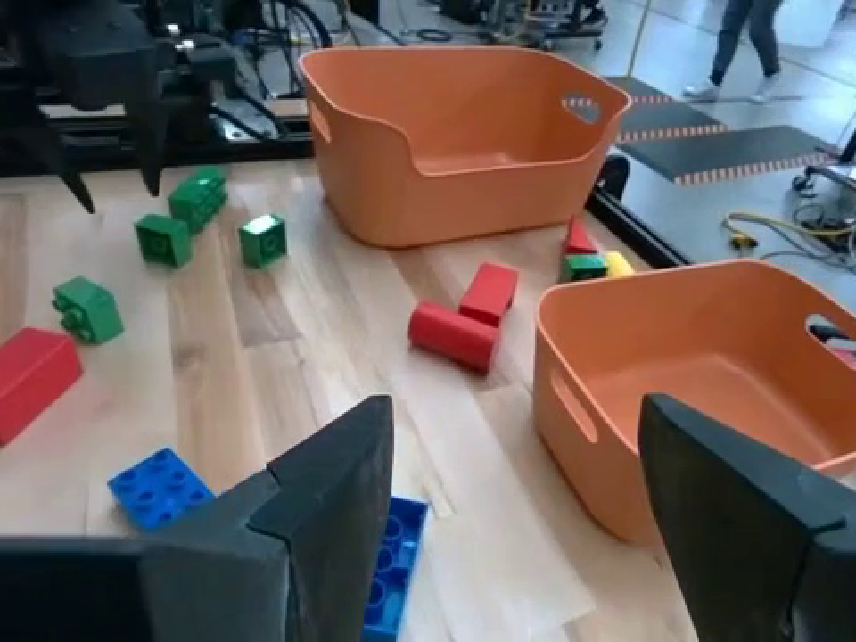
For a viewer looking at a mirror reflection of this photo, which item sits on the left-hand side, the red cylinder @ column 446, row 332 or the green brick @ column 82, row 300?
Answer:
the red cylinder
To crop away whatever lies beyond the blue block @ column 157, row 489, on the side opposite the red cylinder @ column 446, row 332, which edge of the image would you trim, right or left?
Answer:
left
If the photo were rotated 90 degrees clockwise, which would be further left: the blue block @ column 157, row 489 or the red cylinder @ column 446, row 332?
Answer:
the blue block
Treating the picture as a map oriented with north at the top, which is further south: the green brick @ column 82, row 300 or the blue block @ column 157, row 489?
Answer:
the blue block
